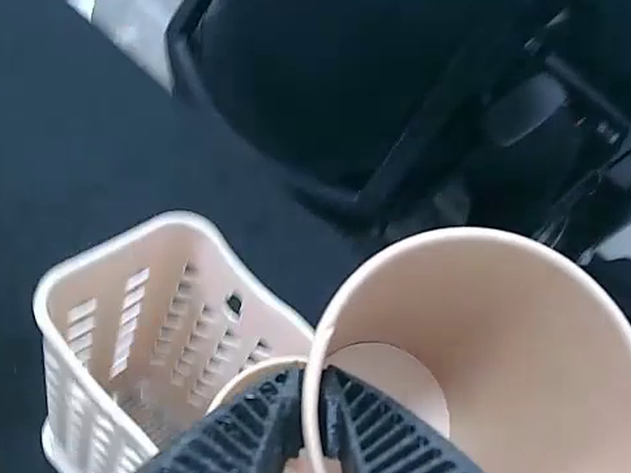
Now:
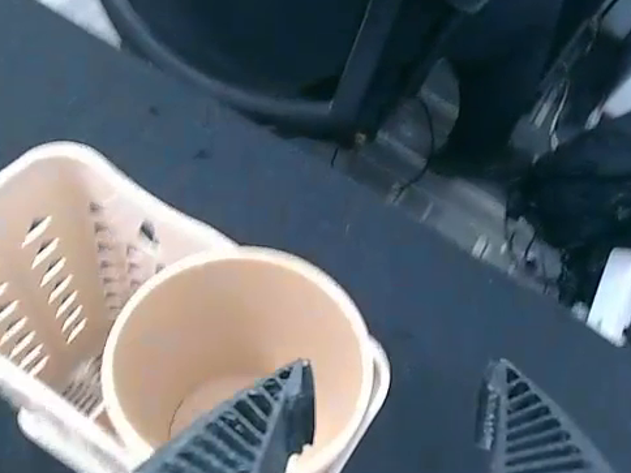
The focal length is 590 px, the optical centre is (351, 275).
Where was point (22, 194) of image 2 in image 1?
[142, 247]
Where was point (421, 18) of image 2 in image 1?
[459, 140]
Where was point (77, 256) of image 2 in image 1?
[154, 303]
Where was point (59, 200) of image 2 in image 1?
[165, 255]
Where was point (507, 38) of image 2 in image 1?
[527, 171]
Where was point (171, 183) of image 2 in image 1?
hidden
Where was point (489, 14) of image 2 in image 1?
[515, 148]
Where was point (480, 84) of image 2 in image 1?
[493, 204]
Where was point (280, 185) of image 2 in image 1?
[320, 267]
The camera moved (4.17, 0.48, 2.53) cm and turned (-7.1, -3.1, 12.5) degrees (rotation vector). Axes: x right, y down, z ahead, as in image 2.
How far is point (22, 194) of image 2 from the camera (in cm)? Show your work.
Same point in image 1: (142, 247)
Lens distortion: small
Corrected for the turn = (142, 247) rotated by (7.1, 3.1, -12.5) degrees = (166, 217)
Shift in x = 166 − 22 = 144 px
Pixels from centre = 166 − 351 = -185 px
Depth = (focal length × move right − pixels from centre × move ahead) / shift = (590 × 4.17 − (-185) × 2.53) / 144 = (2460.3 − (-468.05)) / 144 = 2928.35 / 144 = 20.3 cm
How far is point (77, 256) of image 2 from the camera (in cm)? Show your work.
Same point in image 1: (154, 303)
Lens distortion: small
Corrected for the turn = (154, 303) rotated by (7.1, 3.1, -12.5) degrees = (192, 268)
Shift in x = 192 − 77 = 115 px
Pixels from centre = 192 − 351 = -159 px
Depth = (focal length × move right − pixels from centre × move ahead) / shift = (590 × 4.17 − (-159) × 2.53) / 115 = (2460.3 − (-402.27)) / 115 = 2862.57 / 115 = 24.9 cm
